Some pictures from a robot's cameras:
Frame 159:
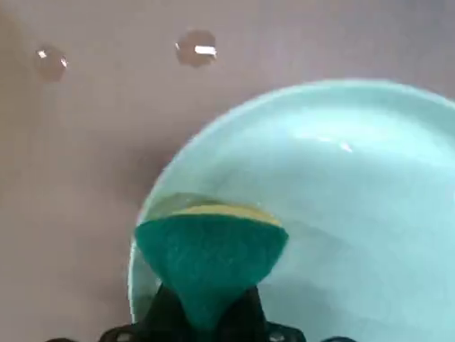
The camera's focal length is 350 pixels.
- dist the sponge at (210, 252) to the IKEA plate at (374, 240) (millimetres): 78
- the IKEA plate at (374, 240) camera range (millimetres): 154
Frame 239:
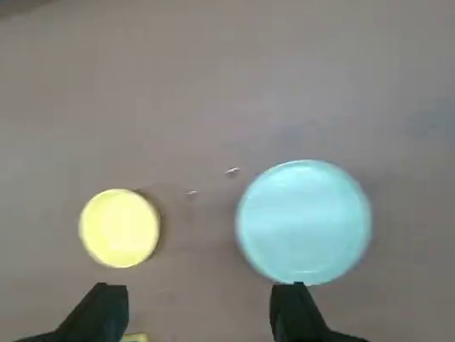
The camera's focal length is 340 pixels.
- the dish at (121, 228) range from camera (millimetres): 531
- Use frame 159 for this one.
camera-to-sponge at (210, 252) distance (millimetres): 124
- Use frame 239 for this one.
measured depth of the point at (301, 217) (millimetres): 495
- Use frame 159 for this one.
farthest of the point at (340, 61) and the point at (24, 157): point at (24, 157)
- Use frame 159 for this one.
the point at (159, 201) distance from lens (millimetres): 152
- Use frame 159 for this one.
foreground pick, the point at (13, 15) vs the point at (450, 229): point at (450, 229)
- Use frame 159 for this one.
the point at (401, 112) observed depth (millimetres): 139
